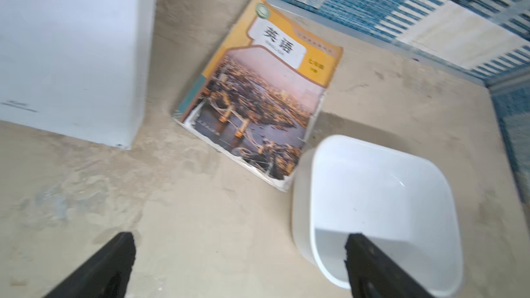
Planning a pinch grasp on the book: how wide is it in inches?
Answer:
7.0 inches.
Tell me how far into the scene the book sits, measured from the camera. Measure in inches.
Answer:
12.5 inches.
